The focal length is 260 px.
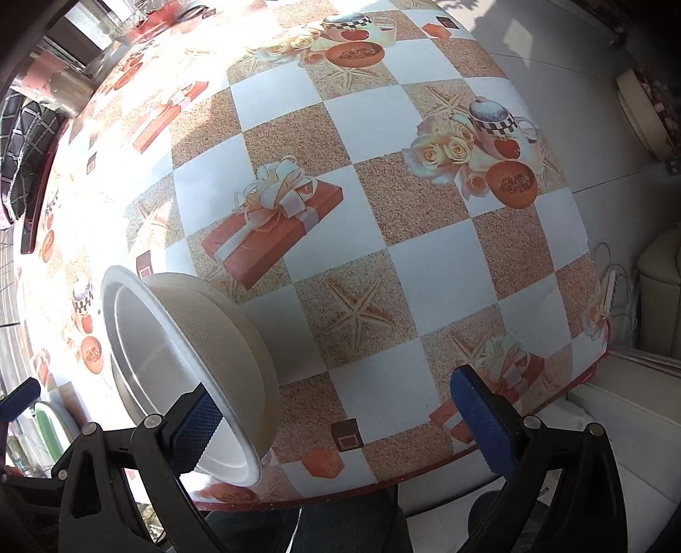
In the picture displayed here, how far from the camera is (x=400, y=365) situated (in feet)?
0.520

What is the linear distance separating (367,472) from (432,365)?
0.312 ft

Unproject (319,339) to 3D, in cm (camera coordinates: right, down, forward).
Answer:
(-1.4, 2.9, 15.9)

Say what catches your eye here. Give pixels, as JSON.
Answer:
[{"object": "bowl", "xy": [221, 340]}]

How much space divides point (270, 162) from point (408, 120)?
99 mm

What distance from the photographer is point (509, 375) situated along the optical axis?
15.6cm

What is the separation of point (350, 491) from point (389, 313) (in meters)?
0.144

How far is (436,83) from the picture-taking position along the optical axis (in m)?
0.147

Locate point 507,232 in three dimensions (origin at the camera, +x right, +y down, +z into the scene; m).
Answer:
(0.113, -0.040, 0.152)

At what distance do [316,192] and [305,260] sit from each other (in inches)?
1.69

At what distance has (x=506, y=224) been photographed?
15.1cm

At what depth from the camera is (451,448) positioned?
159mm

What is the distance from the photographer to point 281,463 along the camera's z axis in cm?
16.4

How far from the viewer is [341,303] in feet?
0.518

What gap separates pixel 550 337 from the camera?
0.502 ft
